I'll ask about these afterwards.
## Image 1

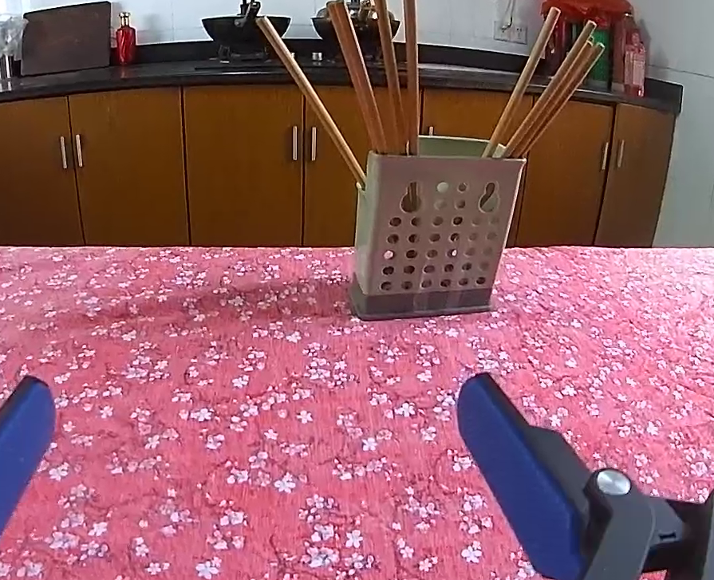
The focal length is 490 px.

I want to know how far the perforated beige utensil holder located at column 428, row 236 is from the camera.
396 mm
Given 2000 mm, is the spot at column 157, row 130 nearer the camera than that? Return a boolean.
True
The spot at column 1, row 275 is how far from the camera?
410 mm
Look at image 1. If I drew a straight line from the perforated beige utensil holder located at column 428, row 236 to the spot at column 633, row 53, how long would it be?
1841 mm
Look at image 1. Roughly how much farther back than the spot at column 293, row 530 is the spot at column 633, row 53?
1363 mm
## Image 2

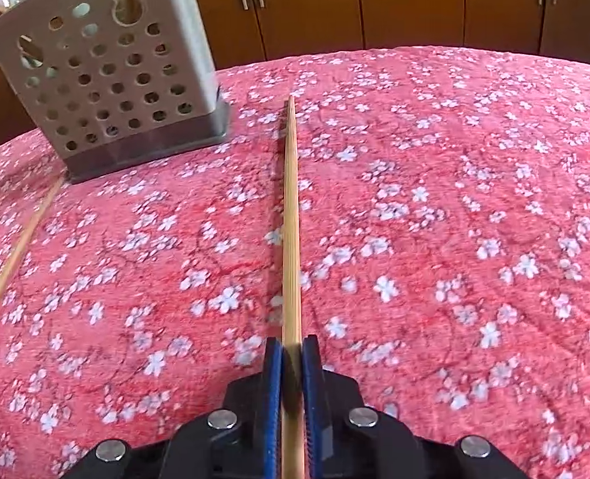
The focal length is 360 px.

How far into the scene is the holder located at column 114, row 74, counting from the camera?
185 mm
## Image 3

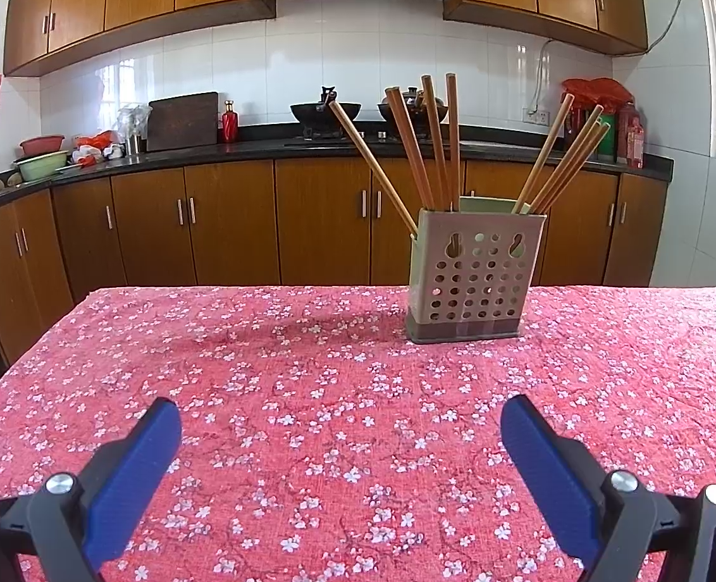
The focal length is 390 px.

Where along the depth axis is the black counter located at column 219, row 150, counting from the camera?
1519 mm
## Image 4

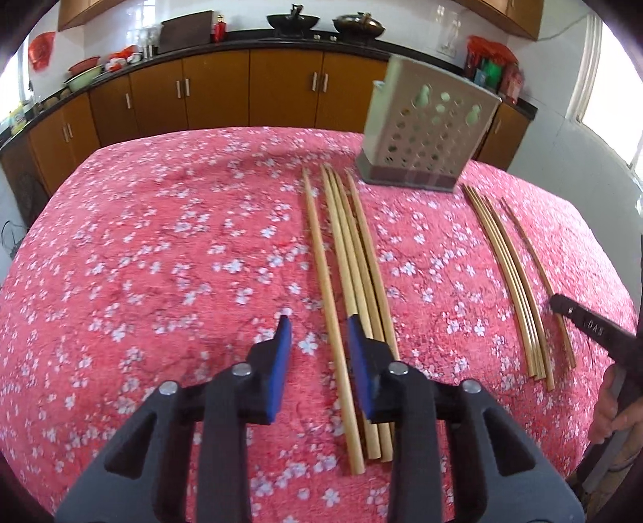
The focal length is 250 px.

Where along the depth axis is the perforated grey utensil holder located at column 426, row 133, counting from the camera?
211 mm
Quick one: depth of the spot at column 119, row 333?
120 mm
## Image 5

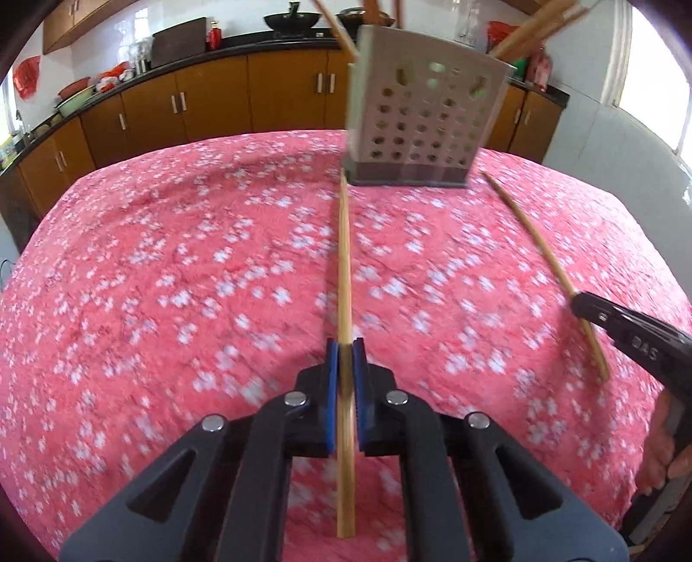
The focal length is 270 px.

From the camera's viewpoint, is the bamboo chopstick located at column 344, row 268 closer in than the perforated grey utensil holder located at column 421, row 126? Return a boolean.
True
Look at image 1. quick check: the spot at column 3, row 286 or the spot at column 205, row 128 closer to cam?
The spot at column 3, row 286
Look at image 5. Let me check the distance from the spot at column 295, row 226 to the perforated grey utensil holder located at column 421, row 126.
135 mm
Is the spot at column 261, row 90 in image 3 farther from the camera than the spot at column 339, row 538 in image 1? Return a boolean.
True
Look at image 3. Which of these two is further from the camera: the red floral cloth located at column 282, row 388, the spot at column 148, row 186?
The spot at column 148, row 186
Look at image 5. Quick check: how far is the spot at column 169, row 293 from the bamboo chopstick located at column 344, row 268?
113 mm
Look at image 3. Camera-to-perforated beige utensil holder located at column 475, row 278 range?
386 mm
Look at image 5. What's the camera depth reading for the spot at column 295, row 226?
186 mm
